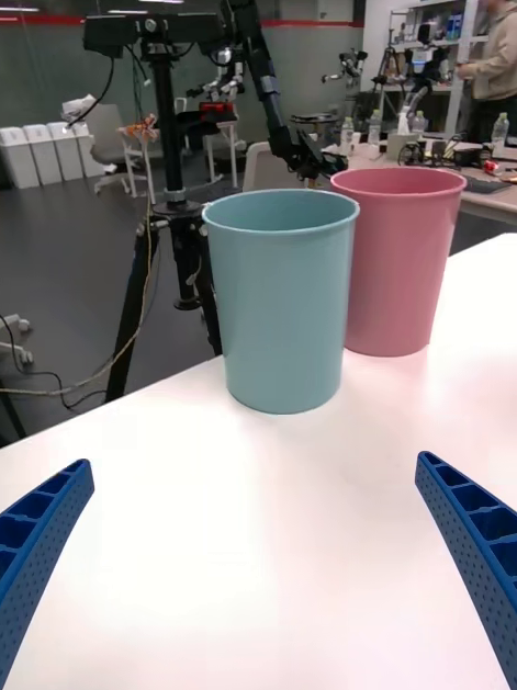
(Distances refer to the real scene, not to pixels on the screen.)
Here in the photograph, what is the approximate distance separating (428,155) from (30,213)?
422.1cm

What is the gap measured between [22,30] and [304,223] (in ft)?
22.106

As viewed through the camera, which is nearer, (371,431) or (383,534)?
(383,534)

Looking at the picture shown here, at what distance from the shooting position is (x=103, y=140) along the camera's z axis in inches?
203.92

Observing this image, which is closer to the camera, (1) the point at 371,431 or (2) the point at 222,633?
(2) the point at 222,633

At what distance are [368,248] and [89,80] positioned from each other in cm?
698.2

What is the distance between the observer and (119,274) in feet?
10.166

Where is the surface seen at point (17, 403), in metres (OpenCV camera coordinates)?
(-1.104, 0.266, 1.957)

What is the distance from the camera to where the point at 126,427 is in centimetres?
50.2

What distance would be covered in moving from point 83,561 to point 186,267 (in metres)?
0.650

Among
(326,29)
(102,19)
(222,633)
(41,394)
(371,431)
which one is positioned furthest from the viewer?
(326,29)

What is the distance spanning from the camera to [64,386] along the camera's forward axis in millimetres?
2008

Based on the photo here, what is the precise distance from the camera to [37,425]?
181.8 centimetres

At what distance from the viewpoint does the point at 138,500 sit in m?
0.413

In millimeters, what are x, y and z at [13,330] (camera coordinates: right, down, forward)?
(-1393, -82, 2437)

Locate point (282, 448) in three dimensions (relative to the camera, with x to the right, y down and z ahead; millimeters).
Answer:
(26, 111, 466)

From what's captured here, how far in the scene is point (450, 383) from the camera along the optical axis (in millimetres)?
546

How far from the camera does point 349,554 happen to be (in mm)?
354

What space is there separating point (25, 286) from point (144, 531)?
121.91 inches

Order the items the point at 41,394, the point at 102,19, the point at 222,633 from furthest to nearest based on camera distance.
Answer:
the point at 41,394
the point at 102,19
the point at 222,633

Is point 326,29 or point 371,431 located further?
point 326,29

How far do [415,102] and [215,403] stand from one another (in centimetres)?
579.1

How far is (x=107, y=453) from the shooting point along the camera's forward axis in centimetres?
46.7
